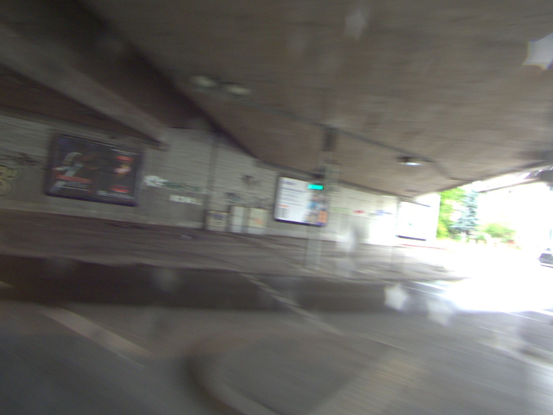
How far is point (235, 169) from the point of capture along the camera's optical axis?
1980 centimetres

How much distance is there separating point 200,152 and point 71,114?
6.17 m

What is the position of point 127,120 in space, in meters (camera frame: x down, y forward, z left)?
(-3.53, 14.89, 6.31)

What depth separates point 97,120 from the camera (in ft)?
48.6

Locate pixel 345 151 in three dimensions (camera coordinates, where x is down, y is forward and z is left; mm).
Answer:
(-2190, 13893, -2836)

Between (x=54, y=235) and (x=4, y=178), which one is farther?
(x=4, y=178)

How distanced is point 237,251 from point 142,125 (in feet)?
27.2

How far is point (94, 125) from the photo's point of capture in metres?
16.1

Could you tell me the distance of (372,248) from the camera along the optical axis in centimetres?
1973

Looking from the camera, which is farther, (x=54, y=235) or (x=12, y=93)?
(x=12, y=93)

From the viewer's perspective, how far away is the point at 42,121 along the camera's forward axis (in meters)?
15.8

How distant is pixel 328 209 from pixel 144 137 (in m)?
12.0

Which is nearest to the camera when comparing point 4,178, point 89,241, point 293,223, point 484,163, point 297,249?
point 89,241

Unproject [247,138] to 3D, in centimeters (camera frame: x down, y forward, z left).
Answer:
(-282, 1475, 122)

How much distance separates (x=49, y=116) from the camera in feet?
50.8

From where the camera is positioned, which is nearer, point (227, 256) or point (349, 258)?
point (227, 256)

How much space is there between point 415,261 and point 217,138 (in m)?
12.0

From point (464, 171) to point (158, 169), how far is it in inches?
567

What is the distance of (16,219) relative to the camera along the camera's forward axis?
1249 centimetres

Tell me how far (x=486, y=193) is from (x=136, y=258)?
69.3m

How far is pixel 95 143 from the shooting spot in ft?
54.3

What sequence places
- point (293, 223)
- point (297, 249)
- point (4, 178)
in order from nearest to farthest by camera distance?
point (297, 249)
point (4, 178)
point (293, 223)

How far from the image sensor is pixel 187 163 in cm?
1860
